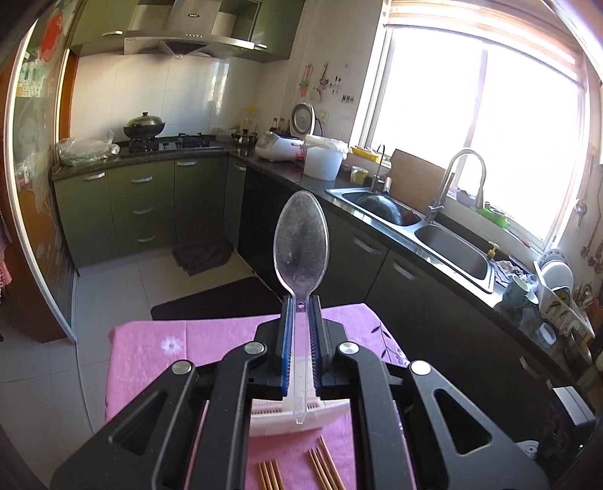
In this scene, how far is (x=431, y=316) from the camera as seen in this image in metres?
0.673

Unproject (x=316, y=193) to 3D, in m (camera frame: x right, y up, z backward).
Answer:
(0.075, 0.226, -0.974)

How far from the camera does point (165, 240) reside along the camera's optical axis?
1.530 m

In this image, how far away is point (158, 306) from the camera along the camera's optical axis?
3.927ft

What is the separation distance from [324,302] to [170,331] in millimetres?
816

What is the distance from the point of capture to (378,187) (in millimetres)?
1199

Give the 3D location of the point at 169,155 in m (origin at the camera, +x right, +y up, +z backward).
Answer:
(-0.825, 0.579, -1.221)

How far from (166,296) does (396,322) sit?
51.55 inches

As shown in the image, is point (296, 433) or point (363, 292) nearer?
point (296, 433)

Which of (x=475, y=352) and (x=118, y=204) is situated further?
(x=118, y=204)

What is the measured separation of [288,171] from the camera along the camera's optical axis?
3.965 feet

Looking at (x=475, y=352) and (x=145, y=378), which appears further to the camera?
(x=475, y=352)

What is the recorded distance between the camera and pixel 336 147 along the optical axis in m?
1.115

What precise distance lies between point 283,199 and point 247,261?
2.120ft

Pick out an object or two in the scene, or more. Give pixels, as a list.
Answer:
- clear spoon [300, 241]

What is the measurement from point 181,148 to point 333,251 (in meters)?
1.219

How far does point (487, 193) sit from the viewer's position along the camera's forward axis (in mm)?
922

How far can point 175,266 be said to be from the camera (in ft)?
5.023
